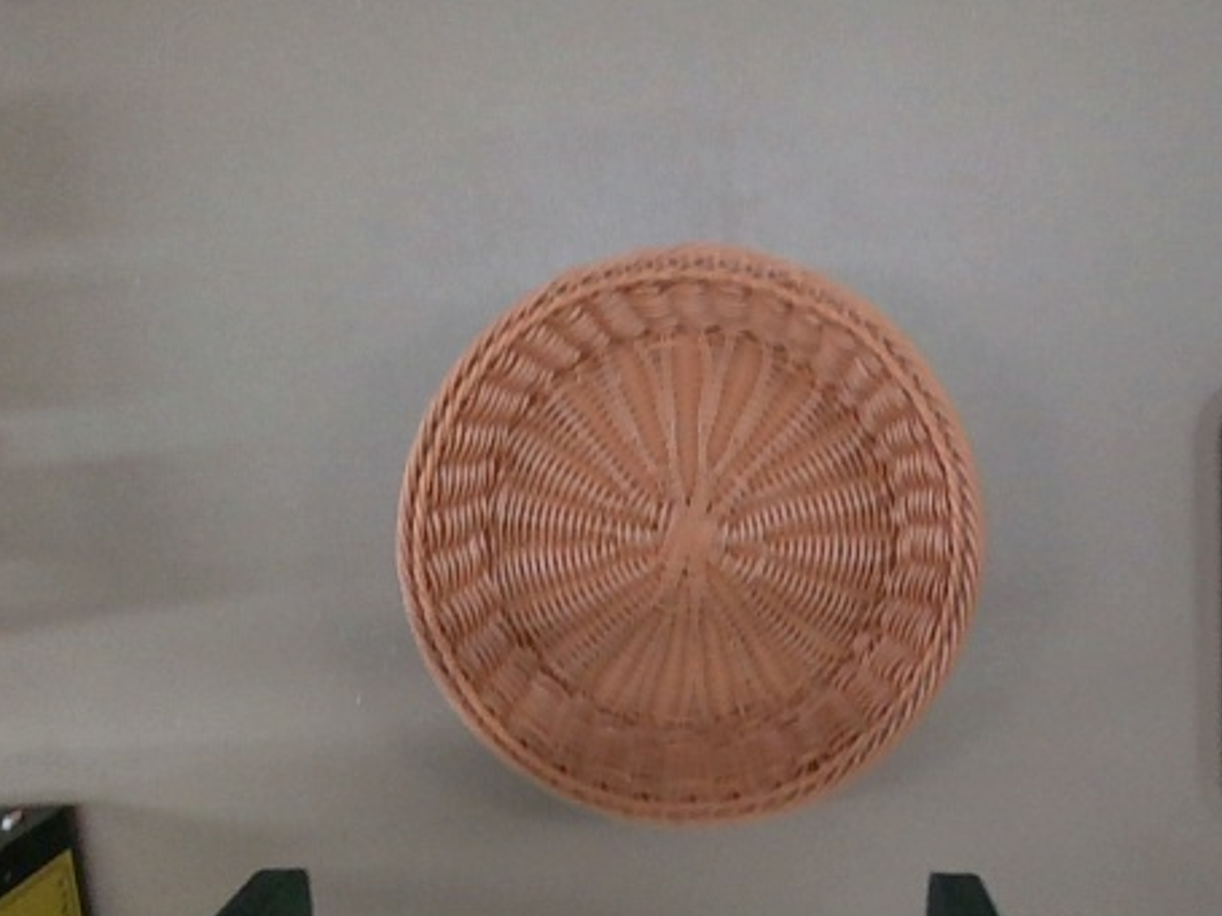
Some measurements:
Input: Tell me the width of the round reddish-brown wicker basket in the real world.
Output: Roughly 291 millimeters.
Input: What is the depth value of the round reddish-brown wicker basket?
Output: Roughly 561 millimeters.
